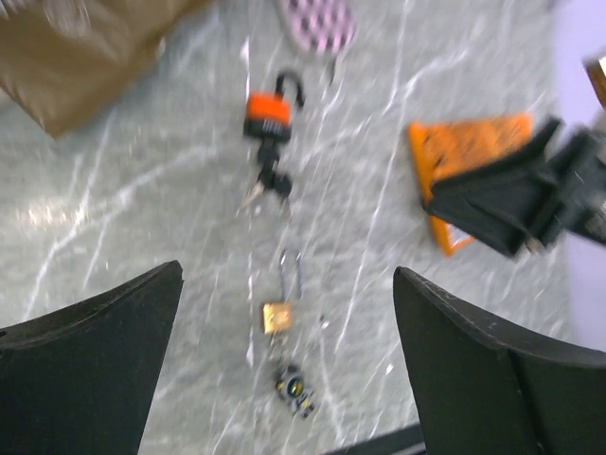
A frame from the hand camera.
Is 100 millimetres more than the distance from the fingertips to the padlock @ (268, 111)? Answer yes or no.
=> No
